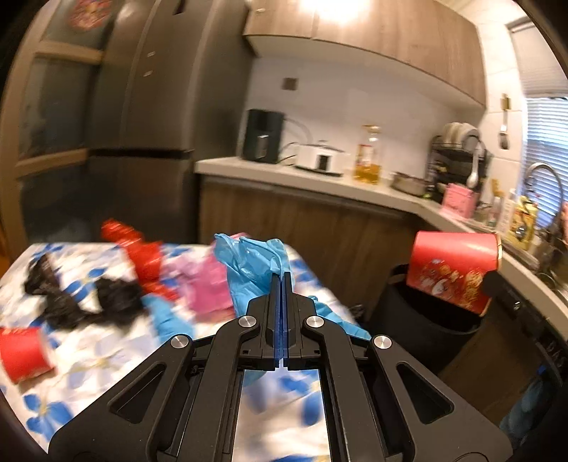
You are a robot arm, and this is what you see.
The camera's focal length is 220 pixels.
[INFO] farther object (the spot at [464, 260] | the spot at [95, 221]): spot at [95, 221]
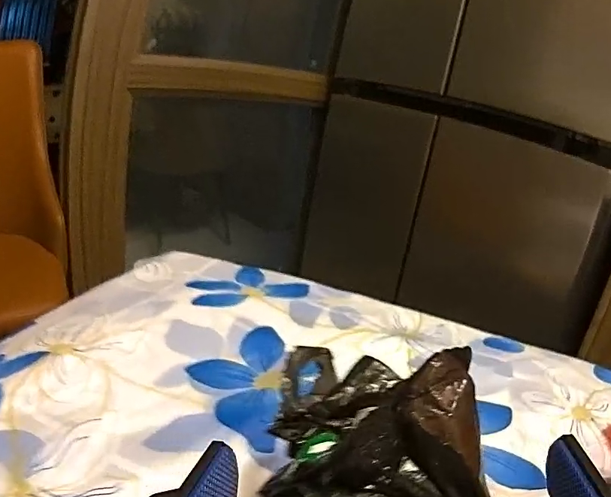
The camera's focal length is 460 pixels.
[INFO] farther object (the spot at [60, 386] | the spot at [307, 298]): spot at [307, 298]
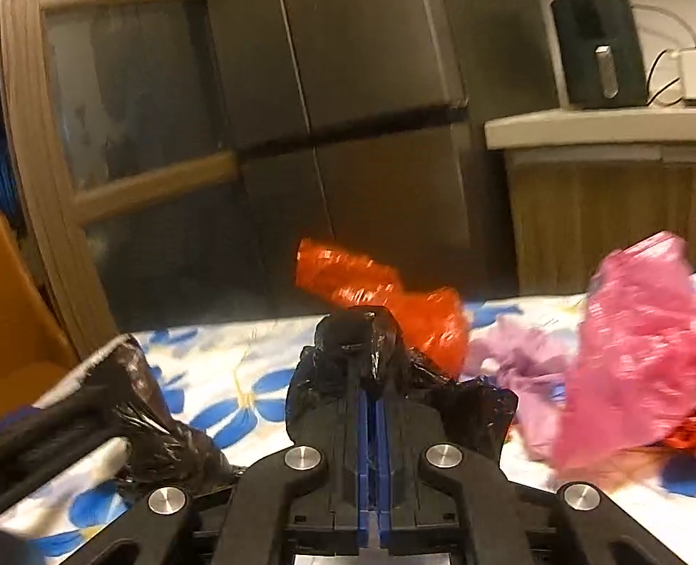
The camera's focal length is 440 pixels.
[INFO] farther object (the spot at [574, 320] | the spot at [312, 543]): spot at [574, 320]
